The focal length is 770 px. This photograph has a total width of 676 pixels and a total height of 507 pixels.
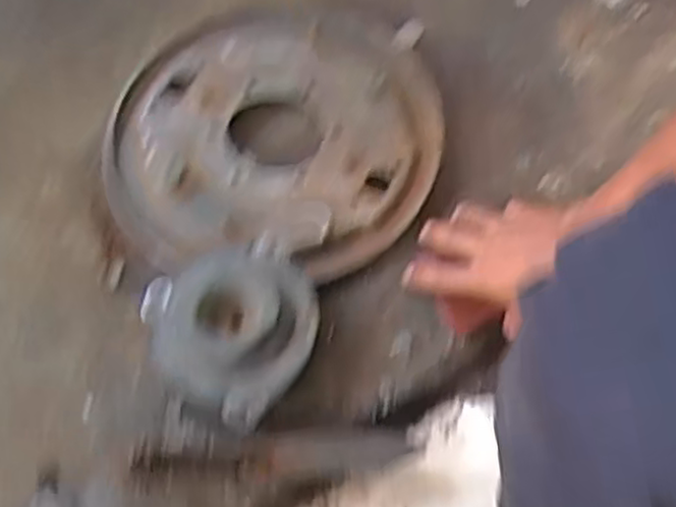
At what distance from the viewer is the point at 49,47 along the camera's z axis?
797 mm

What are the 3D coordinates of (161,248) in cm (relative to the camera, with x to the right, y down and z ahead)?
(-15.3, -0.3, 67.6)

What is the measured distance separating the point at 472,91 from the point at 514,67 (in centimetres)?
5.3

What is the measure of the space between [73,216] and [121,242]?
0.163 feet

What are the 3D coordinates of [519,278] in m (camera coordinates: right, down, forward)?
(0.137, 0.019, 0.572)

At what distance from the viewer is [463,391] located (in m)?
0.630

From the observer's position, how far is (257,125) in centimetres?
74.1

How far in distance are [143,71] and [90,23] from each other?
0.282 feet

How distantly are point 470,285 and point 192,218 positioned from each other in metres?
0.251

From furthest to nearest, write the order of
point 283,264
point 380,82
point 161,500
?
1. point 380,82
2. point 283,264
3. point 161,500

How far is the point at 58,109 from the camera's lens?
77.4 cm

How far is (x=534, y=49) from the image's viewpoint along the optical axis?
2.517ft

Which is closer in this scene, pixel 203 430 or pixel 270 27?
pixel 203 430

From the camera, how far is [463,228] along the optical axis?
64.4cm

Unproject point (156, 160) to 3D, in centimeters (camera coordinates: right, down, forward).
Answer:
(-16.5, -8.4, 72.0)

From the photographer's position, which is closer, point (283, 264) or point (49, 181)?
point (283, 264)

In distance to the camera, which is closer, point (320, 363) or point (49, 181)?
point (320, 363)

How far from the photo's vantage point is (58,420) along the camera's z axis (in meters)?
0.619

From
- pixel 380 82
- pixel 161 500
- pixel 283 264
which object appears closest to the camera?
pixel 161 500

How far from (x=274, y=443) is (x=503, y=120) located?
1.217 ft

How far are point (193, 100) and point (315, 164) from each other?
0.480 feet

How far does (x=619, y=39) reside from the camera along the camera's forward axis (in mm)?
773

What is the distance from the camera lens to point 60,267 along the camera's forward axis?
2.229 feet
